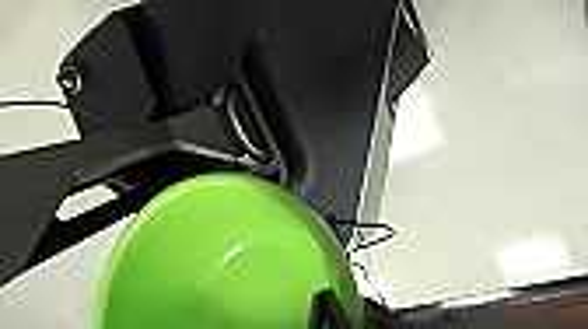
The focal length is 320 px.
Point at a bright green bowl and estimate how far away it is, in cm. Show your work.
Pixel: (229, 253)
Edges: (113, 252), (341, 252)
Span in pixels = 341 − 113 = 228 px
Actual span ≈ 12.6 cm
Distance = focal length × actual span / span in pixels = 320 × 12.6 / 228 = 17.7 cm
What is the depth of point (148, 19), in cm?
59.4
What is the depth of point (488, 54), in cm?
63.7
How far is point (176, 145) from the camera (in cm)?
35.6
